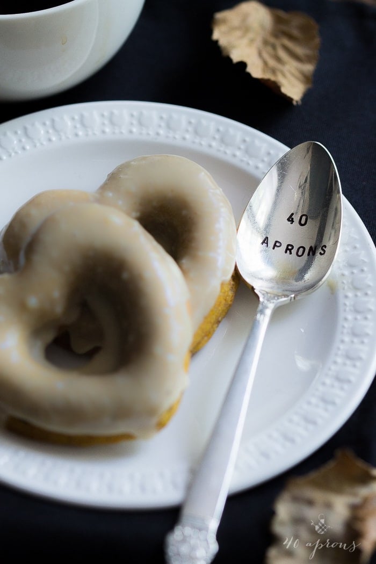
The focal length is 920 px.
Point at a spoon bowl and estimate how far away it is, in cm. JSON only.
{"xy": [291, 224], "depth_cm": 34.2}
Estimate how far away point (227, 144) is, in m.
0.369
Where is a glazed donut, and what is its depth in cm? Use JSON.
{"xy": [182, 227], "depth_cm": 32.2}
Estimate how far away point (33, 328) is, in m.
0.295
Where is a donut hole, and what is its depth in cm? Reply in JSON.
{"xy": [102, 320], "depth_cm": 29.6}
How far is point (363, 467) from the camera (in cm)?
29.1
